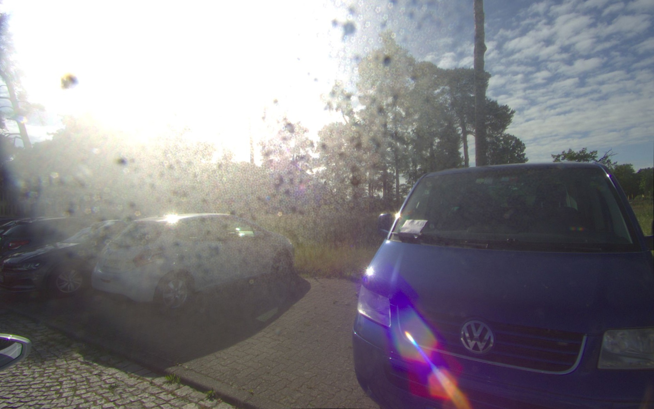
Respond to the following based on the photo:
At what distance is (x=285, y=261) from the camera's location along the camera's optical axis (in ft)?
24.3

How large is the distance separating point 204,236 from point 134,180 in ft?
68.0

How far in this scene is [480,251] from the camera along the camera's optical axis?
7.30ft

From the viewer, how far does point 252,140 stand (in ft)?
108

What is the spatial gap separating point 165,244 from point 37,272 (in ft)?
9.75

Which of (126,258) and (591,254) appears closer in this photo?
(591,254)

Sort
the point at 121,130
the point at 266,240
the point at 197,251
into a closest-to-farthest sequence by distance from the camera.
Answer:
the point at 197,251 < the point at 266,240 < the point at 121,130

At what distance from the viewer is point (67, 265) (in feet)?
21.1

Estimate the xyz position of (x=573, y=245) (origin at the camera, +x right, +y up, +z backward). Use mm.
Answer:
(1560, -210, -2121)

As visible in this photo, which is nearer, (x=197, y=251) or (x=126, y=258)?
(x=126, y=258)

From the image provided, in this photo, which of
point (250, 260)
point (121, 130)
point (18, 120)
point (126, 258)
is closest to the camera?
point (126, 258)

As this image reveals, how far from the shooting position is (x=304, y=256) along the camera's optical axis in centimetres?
839

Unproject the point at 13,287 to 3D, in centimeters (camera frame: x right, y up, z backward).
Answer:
(-587, -138, -625)

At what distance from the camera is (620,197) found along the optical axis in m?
2.38

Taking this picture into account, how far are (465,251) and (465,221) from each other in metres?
1.61

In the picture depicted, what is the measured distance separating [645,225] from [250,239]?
566 centimetres

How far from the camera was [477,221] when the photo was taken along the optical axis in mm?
3694

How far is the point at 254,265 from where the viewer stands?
6578 mm

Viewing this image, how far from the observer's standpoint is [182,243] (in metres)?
5.36

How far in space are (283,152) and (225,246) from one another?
57.8 m

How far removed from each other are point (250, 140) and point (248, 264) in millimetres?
28112

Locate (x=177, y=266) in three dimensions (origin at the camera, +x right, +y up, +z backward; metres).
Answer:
(-2.33, -0.82, -5.20)

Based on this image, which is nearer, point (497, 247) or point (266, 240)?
point (497, 247)
